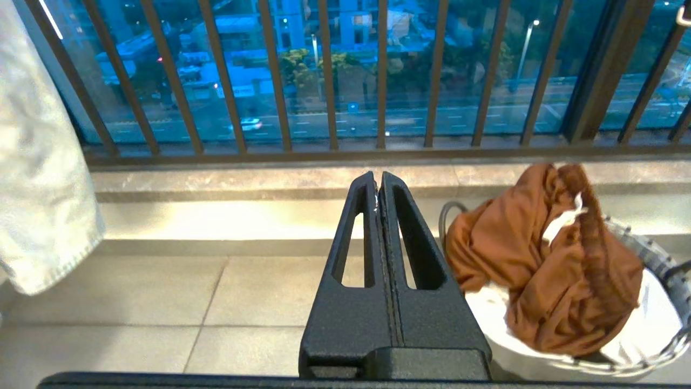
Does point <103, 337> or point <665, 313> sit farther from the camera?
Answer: Point <103, 337>
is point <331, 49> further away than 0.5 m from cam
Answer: Yes
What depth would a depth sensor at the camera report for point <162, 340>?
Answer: About 0.911 m
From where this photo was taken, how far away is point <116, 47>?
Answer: About 0.837 m
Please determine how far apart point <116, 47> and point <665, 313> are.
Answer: About 1.200 m
